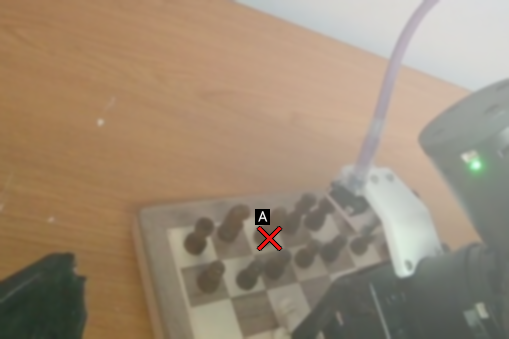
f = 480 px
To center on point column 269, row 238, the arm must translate left.
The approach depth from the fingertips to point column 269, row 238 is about 23.8 cm.
